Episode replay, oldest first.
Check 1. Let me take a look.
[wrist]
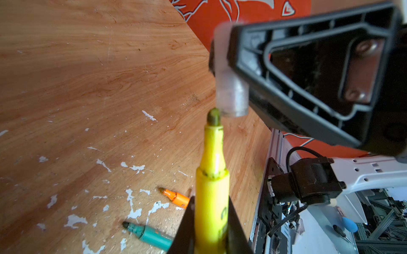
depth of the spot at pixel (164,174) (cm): 23.3
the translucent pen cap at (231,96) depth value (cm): 6.2
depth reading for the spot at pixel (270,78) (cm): 6.2
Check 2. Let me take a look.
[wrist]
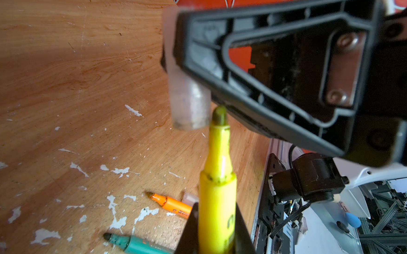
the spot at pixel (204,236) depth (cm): 6.4
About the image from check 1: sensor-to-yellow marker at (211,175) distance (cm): 5.8
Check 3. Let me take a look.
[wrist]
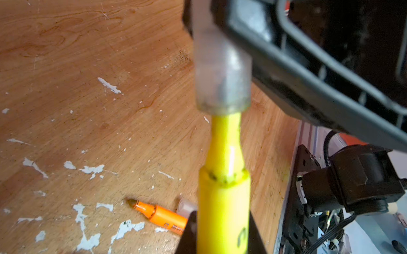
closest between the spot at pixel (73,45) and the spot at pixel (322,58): spot at pixel (322,58)
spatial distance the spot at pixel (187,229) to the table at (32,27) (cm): 25.8
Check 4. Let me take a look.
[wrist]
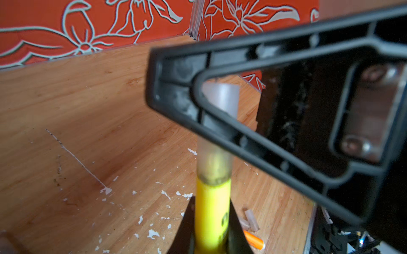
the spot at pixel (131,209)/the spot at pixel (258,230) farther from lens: spot at pixel (258,230)
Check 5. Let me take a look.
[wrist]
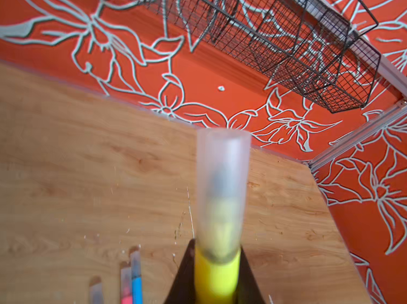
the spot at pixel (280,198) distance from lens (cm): 57.7
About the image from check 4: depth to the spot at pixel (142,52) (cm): 49.8
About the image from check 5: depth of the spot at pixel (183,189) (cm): 43.6
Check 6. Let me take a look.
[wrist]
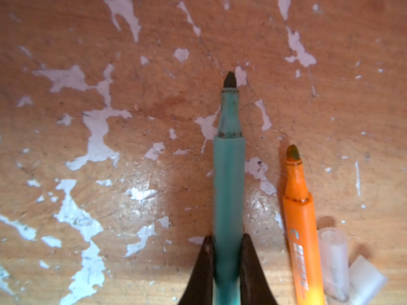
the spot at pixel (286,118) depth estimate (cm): 8.3
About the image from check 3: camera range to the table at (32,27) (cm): 22.9
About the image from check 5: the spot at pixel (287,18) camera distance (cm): 38.4
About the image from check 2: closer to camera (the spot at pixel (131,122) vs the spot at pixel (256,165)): spot at pixel (131,122)
